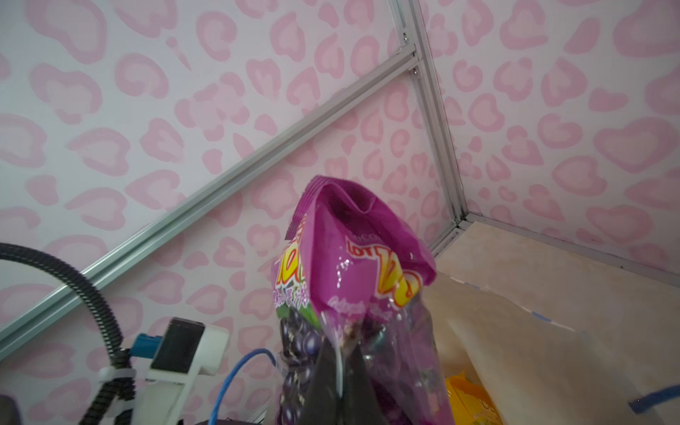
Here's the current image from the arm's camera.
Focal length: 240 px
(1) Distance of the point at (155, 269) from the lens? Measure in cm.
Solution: 39.0 cm
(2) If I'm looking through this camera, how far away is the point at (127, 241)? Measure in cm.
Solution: 33.8 cm
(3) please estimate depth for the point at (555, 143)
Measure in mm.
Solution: 391 mm
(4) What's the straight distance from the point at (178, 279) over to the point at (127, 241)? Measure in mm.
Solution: 102 mm
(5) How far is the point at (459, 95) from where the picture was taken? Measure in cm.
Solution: 47.9 cm
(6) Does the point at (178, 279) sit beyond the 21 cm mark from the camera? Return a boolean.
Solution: true
